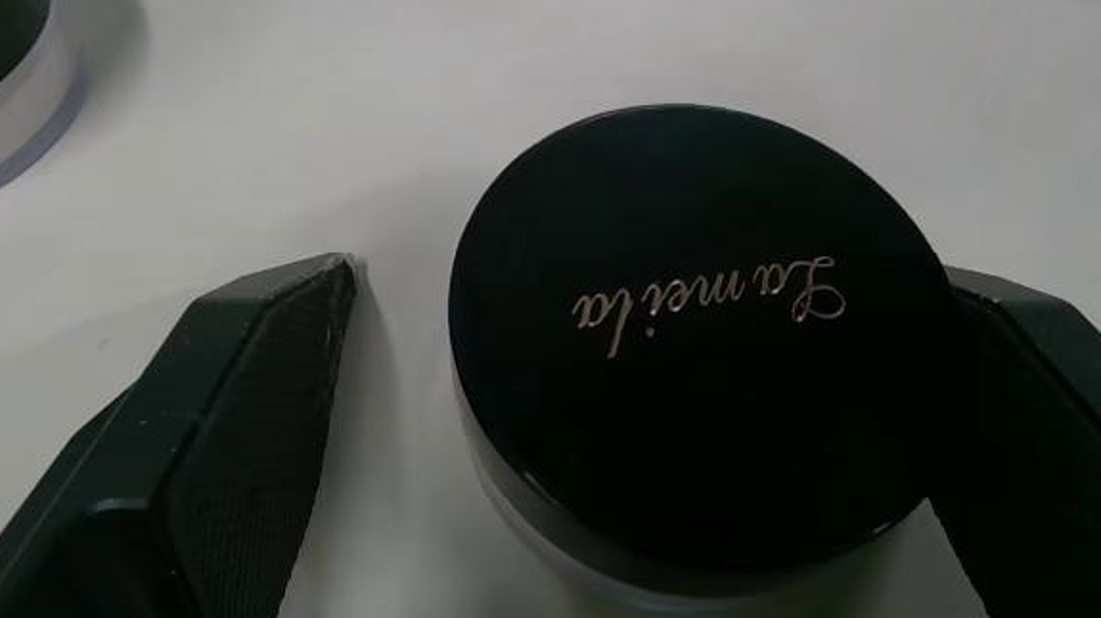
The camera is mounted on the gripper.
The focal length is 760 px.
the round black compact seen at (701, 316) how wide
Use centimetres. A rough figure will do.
5 centimetres
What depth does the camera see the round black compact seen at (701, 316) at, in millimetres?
72 millimetres
